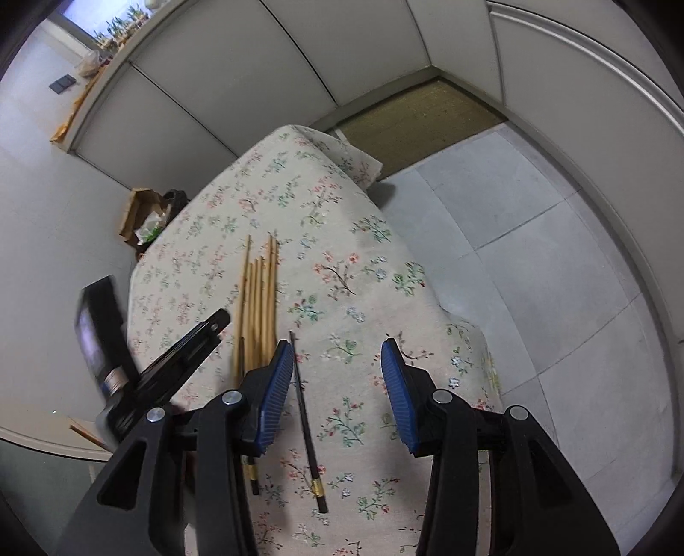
Input: point column 553, row 274 further than 0.2 meters from cam
Output: yes
Input: the depth at point column 195, row 274? I need it in m. Leave out the unit.
Output: 0.407
Input: For my depth test, please say which of point column 534, row 393 and point column 489, row 436 is the farther object.
Output: point column 534, row 393
Input: Between point column 534, row 393 and point column 352, row 69, what's the distance? I need it in m. Leave out the unit.
Output: 1.037
Input: Which is the closer of the two, point column 354, row 462 or point column 273, row 159?
Output: point column 354, row 462
Input: Camera-to-point column 352, row 69 range? I need it in m. Leave out the unit.
Output: 0.669
